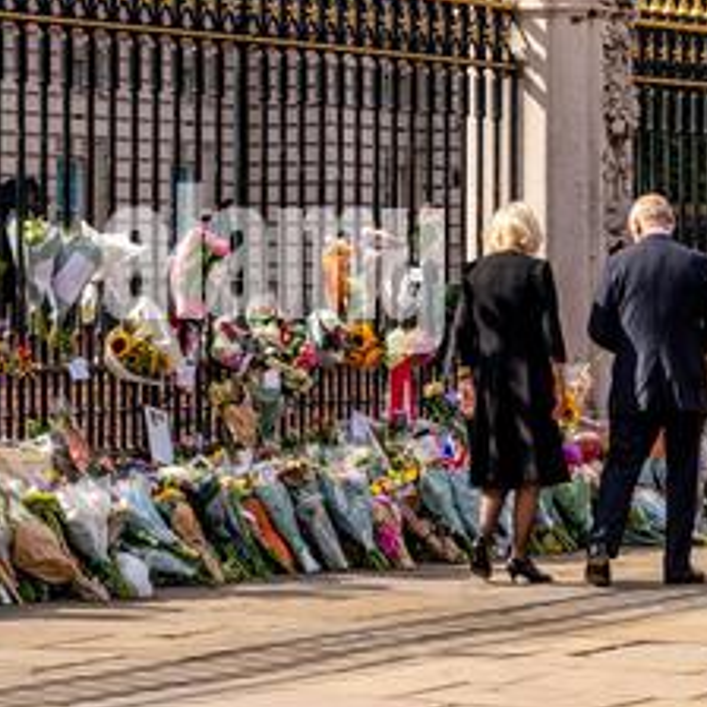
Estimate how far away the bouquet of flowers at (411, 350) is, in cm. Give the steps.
Endpoints: (385, 347), (438, 347)
Physical span ≈ 24.0 cm
Span in pixels = 438 − 385 = 53 px
Focal length ≈ 3290 px
Depth = focal length × physical span / span in pixels = 3290 × 24.0 / 53 = 1489.8 cm
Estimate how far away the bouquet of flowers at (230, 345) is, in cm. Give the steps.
Endpoints: (233, 319), (234, 372)
Physical span ≈ 22.6 cm
Span in pixels = √((234 − 233)² + (372 − 319)²) = 53 px
Depth = focal length × physical span / span in pixels = 3290 × 22.6 / 53 = 1402.9 cm
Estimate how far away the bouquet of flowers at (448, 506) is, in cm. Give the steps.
Endpoints: (421, 473), (476, 531)
Physical span ≈ 35.5 cm
Span in pixels = √((476 − 421)² + (531 − 473)²) = 80 px
Depth = focal length × physical span / span in pixels = 3290 × 35.5 / 80 = 1459.9 cm
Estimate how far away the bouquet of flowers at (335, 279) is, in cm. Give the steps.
Endpoints: (343, 232), (338, 315)
Physical span ≈ 37.8 cm
Span in pixels = √((343 − 338)² + (315 − 232)²) = 83 px
Depth = focal length × physical span / span in pixels = 3290 × 37.8 / 83 = 1498.3 cm
